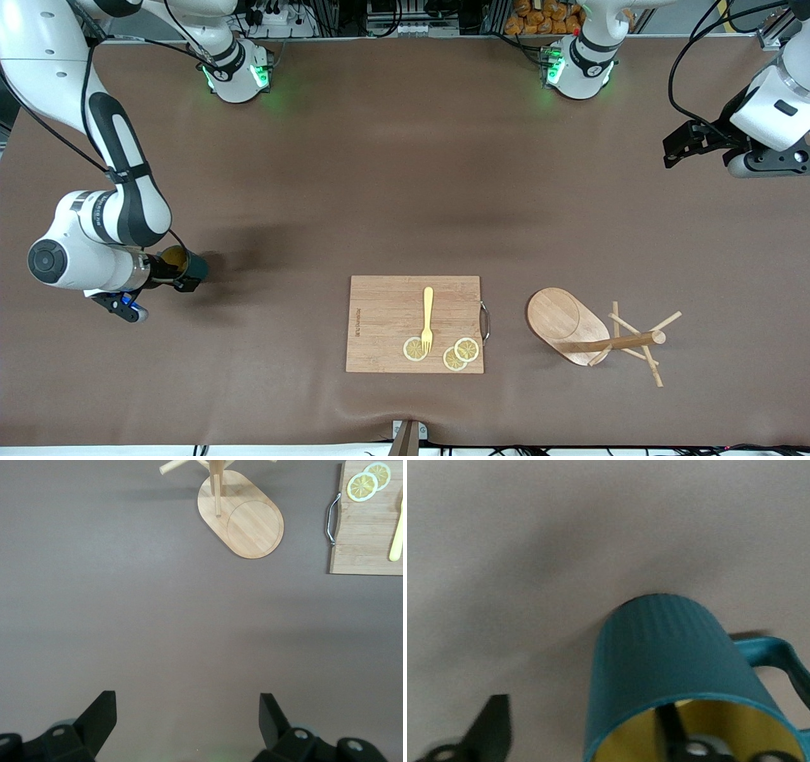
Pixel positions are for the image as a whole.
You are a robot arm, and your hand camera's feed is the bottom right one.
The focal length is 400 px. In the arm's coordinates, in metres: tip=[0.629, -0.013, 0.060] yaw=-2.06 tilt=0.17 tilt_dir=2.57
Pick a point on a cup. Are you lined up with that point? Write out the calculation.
Cup: at (669, 645)
Going straight down, the gripper lands at: (582, 709)
Error right in the image ≈ 0.036 m
Error up in the image ≈ 0.025 m
Image right, in the arm's axes = (cos(yaw), sin(yaw)) = (cos(-2.06), sin(-2.06)) = (-0.470, -0.883)
Image up, in the arm's axes = (-sin(yaw), cos(yaw)) = (0.883, -0.470)
Move = error right × image right + error up × image up = 0.036 × (-0.470, -0.883) + 0.025 × (0.883, -0.470) = (0.005, -0.044) m
New position = tip + move = (0.629, -0.013) + (0.005, -0.044) = (0.634, -0.057) m
Length of the move = √(0.005² + (-0.044)²) = 0.044 m
Lined up (within 0.02 m)? 0.044 ≥ 0.02, so no
